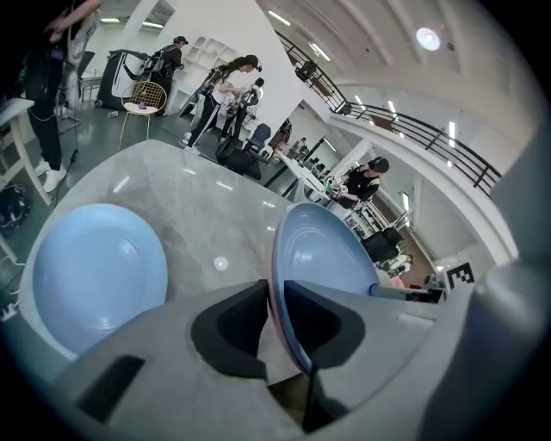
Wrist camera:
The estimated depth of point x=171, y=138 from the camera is 154.0 centimeters.
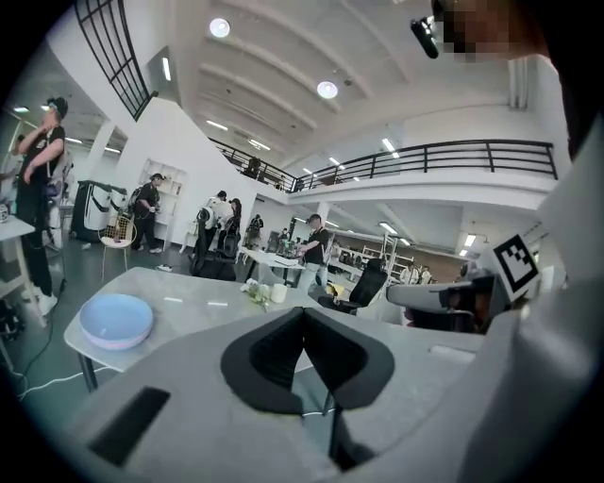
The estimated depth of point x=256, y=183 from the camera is 524.9 centimeters.
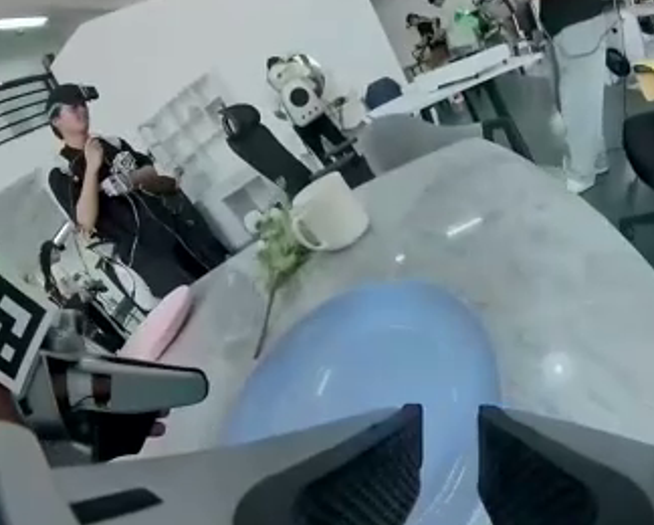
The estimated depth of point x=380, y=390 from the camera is 23.8 centimeters.
